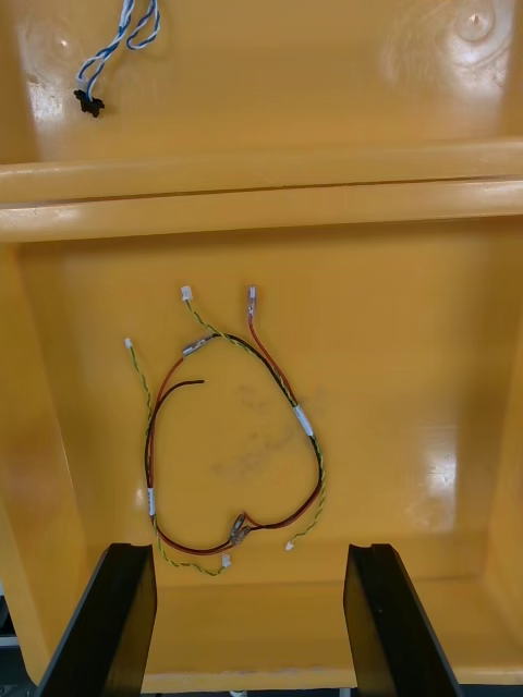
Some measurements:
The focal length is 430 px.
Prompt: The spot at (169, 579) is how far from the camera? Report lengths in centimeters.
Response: ~33.0 centimeters.

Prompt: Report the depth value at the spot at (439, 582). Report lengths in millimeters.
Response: ~329 millimeters.

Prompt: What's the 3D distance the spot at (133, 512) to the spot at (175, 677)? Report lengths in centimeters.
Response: ~10.8 centimeters.

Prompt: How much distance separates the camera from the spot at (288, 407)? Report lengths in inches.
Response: ~11.1 inches.

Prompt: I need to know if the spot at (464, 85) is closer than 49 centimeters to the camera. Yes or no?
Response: Yes.

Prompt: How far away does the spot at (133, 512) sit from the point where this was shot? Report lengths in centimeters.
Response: ~30.9 centimeters.

